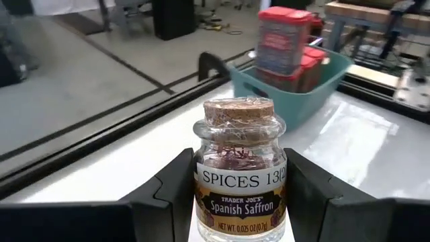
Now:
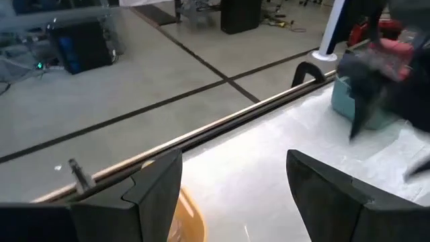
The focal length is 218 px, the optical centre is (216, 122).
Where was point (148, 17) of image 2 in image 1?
[74, 27]
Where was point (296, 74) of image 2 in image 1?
[200, 69]
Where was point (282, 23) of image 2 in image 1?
[218, 27]
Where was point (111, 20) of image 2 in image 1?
[15, 30]
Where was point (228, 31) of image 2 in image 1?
[163, 37]
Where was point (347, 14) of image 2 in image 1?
hidden
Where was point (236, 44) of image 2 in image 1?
[173, 49]
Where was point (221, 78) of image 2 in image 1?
[156, 87]
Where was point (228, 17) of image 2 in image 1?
[163, 23]
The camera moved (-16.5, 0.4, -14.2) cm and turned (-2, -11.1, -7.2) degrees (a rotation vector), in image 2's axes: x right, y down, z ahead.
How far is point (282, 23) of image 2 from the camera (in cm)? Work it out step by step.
Same point in image 1: (218, 27)
Lens distortion: small
Corrected for the turn = (218, 27) rotated by (2, 11.1, 7.2) degrees = (274, 19)
Disparity in x = 274 − 282 = -8 px, too small to triangulate
Depth ≈ 353.4 cm
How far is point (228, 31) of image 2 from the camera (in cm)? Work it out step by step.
Same point in image 1: (163, 37)
Lens distortion: small
Corrected for the turn = (163, 37) rotated by (2, 11.1, 7.2) degrees = (217, 27)
Disparity in x = 217 − 228 = -11 px
Pixels from centre = 217 − 216 = 1 px
Depth = (focal length × move right − pixels from centre × move ahead) / disparity = (218 × (-16.5) − 1 × (-14.2)) / (-11) = (-3597 − (-14.2)) / (-11) = -3582.8 / (-11) = 325.7 cm
